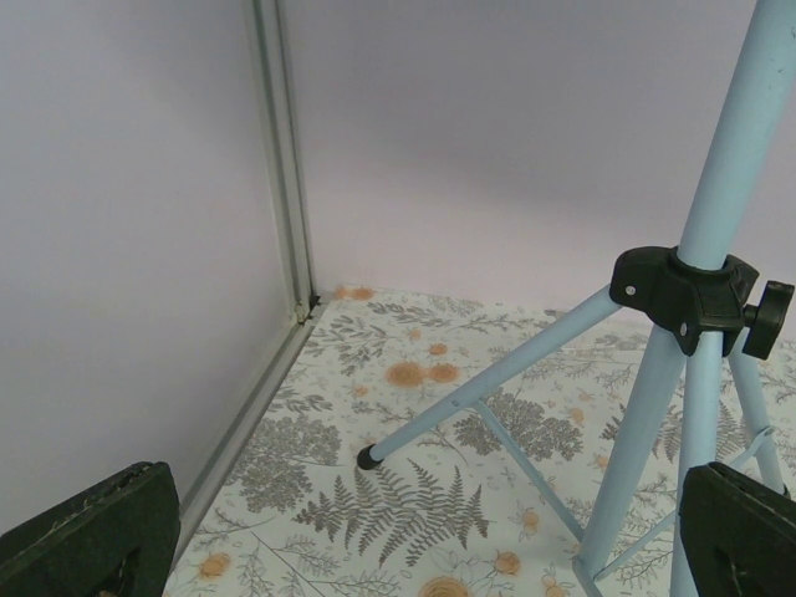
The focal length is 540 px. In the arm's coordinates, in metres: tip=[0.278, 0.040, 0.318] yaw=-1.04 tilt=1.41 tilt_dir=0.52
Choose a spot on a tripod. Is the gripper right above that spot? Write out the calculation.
Tripod: at (687, 282)
Spot straight below the gripper: below the image
Error right in the image ≈ 0.110 m
Error up in the image ≈ 0.129 m
Image right, in the arm's axes = (cos(yaw), sin(yaw)) = (cos(-1.04), sin(-1.04)) = (0.506, -0.862)
Image up, in the arm's axes = (-sin(yaw), cos(yaw)) = (0.862, 0.506)
Move = error right × image right + error up × image up = 0.110 × (0.506, -0.862) + 0.129 × (0.862, 0.506) = (0.167, -0.030) m
Target = tip + move = (0.278, 0.040) + (0.167, -0.030) = (0.445, 0.010) m
Length of the move = √(0.167² + (-0.030)²) = 0.170 m
Lined up (within 0.02 m)? 0.170 ≥ 0.02, so no
